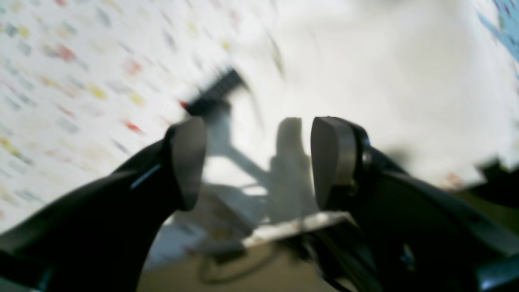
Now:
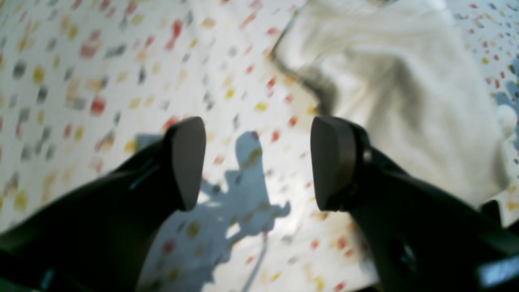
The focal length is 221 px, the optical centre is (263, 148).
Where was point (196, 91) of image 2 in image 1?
[155, 21]
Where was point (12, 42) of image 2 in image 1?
out of view
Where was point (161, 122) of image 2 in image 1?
[122, 57]
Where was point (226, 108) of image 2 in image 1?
[186, 39]
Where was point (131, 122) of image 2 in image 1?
[95, 59]
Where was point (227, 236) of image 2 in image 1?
hidden
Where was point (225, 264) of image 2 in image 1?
hidden
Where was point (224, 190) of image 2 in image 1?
hidden
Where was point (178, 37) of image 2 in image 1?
out of view
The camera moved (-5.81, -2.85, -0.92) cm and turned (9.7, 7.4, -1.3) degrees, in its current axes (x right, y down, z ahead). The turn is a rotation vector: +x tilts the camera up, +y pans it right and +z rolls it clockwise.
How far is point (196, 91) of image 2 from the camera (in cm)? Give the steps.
Same point in image 1: (155, 21)
Lens distortion: small
Without the rotation = (155, 21) rotated by (-9.7, -7.4, 1.3) degrees = (130, 57)
Disparity in x = 130 − 196 = -66 px
Pixels from centre = 130 − 263 = -133 px
Depth = (focal length × move right − pixels from centre × move ahead) ÷ disparity = (221 × (-5.81) − (-133) × (-0.92)) ÷ (-66) = (-1284.01 − 122.36) ÷ (-66) = -1406.37 ÷ (-66) = 21.3 cm
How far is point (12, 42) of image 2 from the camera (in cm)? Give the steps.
Same point in image 1: out of view, so can't triangulate
Depth by eye ≈ 19.6 cm
